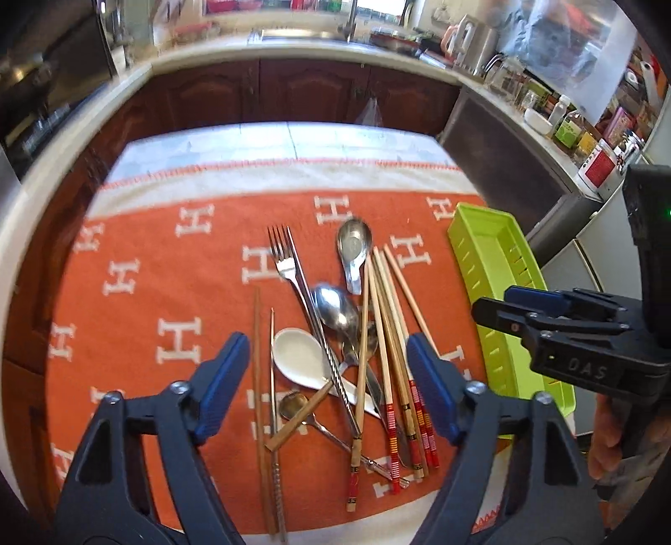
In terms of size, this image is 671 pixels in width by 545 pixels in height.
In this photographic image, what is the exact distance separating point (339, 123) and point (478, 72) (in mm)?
682

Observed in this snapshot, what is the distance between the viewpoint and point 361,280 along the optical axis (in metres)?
0.263

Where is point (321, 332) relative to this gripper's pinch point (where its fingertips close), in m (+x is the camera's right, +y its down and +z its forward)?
(-0.006, 0.025, 0.091)

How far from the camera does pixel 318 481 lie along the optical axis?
15.7 cm

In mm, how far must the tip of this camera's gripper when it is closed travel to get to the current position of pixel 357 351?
101

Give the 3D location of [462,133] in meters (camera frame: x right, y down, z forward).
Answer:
(0.510, -0.497, 0.797)

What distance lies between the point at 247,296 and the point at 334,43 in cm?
88.4

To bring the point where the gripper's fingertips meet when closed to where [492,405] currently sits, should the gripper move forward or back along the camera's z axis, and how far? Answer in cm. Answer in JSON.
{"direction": "back", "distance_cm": 6.9}

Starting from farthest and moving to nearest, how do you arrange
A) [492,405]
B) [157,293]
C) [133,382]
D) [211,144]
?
[211,144], [157,293], [133,382], [492,405]

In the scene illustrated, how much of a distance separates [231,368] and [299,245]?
20.2 cm

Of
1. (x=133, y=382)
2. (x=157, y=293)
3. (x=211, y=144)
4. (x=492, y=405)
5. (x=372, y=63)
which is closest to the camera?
(x=492, y=405)

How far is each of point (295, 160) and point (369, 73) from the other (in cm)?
61.0

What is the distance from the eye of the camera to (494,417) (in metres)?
0.056

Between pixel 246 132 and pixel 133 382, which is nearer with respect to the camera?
pixel 133 382

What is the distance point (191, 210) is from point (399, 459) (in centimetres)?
35.6

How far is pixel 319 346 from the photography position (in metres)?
0.211

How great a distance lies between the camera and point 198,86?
0.588 m

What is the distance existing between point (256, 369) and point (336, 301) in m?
0.099

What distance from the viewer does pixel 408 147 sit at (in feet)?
1.510

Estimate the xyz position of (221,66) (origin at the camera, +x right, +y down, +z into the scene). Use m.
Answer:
(-0.322, -0.594, 0.554)

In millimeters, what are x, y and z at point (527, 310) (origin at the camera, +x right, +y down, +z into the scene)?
(120, 28, 120)

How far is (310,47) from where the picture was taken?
576 mm

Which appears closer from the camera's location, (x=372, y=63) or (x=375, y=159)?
(x=375, y=159)

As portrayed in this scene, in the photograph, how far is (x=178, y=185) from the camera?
1.017ft

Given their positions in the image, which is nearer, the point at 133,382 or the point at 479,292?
the point at 133,382

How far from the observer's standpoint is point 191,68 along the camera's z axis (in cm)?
52.6

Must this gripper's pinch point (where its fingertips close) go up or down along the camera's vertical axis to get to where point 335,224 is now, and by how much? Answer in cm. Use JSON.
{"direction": "up", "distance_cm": 8.3}
